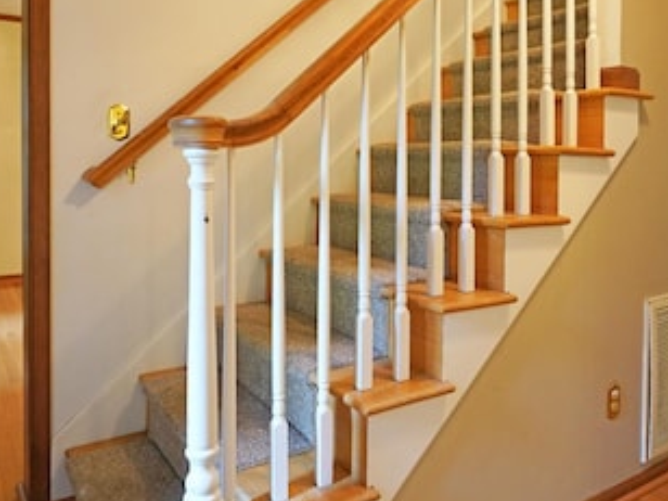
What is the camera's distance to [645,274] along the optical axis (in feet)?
6.71

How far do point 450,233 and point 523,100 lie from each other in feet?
1.51

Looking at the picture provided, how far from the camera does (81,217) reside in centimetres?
208

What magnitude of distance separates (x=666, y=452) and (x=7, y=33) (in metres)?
5.99

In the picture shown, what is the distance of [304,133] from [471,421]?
1.33 m

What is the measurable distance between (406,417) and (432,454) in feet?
0.55

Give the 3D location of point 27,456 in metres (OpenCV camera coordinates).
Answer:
(-0.97, 0.64, 2.16)

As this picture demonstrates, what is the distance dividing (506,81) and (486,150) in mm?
610

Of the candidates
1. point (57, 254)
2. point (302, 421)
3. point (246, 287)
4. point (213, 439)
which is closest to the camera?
point (213, 439)

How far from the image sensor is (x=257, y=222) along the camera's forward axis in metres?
2.41

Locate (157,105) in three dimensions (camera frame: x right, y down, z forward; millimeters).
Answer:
(-617, -531, 2139)

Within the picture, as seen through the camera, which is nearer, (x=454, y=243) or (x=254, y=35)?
(x=454, y=243)

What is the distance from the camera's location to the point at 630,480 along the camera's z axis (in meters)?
2.13

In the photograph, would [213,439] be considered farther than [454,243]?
No

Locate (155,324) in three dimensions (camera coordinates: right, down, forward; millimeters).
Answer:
(-619, 242, 2261)

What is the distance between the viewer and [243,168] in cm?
235

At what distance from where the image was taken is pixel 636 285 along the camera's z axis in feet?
6.64

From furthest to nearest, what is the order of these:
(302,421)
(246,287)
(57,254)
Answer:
(246,287)
(57,254)
(302,421)

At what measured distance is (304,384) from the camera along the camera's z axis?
1694 millimetres

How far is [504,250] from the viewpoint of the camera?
1.65 metres

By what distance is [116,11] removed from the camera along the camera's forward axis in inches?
79.5

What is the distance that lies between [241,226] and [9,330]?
2732 millimetres
